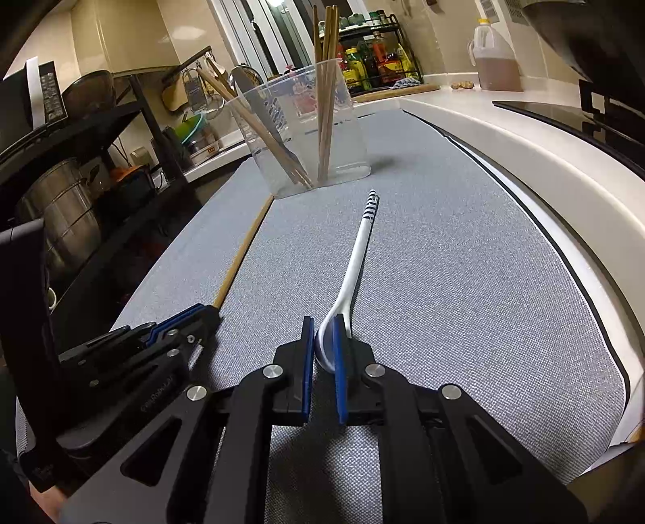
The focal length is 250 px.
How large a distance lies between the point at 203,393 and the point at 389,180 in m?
0.266

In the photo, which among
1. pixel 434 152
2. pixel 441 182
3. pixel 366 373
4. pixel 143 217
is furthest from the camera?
pixel 143 217

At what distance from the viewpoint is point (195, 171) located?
0.808 meters

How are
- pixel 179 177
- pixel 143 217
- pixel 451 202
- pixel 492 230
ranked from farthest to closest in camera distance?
pixel 179 177 → pixel 143 217 → pixel 451 202 → pixel 492 230

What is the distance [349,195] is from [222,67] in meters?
1.354

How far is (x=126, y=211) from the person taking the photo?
64.1cm

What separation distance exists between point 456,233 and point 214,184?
89.3cm

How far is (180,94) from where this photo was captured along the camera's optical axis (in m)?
1.035

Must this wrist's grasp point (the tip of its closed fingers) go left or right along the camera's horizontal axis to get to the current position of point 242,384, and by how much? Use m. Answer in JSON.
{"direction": "left", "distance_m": 0.027}

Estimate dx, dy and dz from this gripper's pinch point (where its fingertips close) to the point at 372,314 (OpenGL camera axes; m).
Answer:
(0.027, 0.008, -0.007)

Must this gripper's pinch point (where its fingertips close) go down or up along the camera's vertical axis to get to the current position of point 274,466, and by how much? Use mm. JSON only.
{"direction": "down", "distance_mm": 56}

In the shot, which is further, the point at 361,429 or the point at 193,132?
the point at 193,132

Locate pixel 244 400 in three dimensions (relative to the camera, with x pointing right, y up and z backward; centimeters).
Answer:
(-2.4, -4.1, -6.4)

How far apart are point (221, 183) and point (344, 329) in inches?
35.04

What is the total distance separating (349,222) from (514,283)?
0.486 ft

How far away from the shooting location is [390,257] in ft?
0.551

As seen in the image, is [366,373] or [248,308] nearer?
[366,373]

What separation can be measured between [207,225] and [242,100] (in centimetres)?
20.1

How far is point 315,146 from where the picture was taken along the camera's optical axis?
0.283m

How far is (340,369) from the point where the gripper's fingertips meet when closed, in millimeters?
48

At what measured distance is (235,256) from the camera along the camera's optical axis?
0.247 metres

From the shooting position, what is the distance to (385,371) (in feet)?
0.255

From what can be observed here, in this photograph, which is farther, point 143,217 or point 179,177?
point 179,177

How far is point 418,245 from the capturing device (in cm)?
16.7

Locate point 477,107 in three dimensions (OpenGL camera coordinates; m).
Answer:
(0.237, 0.239, -0.264)

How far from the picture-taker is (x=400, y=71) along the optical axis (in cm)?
80.8

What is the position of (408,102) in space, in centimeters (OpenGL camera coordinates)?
(20.9, 38.8, -48.0)
